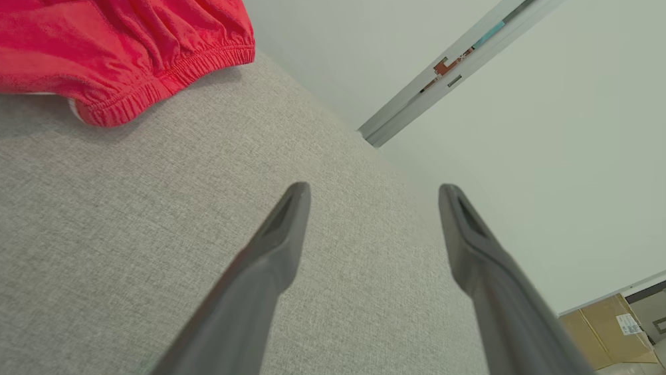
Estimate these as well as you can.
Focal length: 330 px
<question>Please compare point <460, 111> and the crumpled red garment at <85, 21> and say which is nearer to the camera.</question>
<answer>The crumpled red garment at <85, 21></answer>
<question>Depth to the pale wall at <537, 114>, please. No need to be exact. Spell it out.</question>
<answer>Twenty-eight inches</answer>
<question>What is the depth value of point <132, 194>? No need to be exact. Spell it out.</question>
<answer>Eight inches</answer>
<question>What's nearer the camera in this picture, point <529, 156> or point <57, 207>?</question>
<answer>Point <57, 207></answer>
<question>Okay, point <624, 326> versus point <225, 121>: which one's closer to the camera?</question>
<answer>Point <225, 121></answer>
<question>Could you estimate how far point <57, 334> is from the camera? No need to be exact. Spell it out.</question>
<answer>Six inches</answer>
